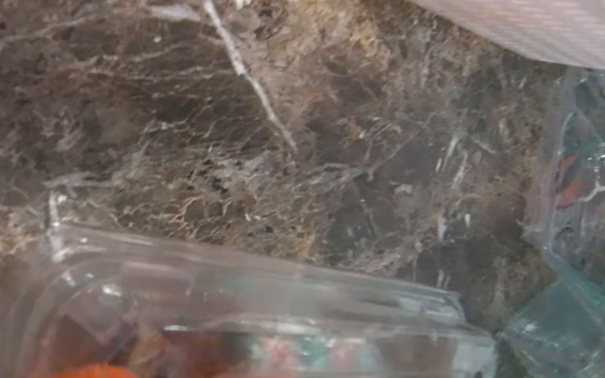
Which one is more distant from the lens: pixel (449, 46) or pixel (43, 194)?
Pixel (449, 46).
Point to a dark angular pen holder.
Not found.
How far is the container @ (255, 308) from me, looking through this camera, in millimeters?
About 201 mm.
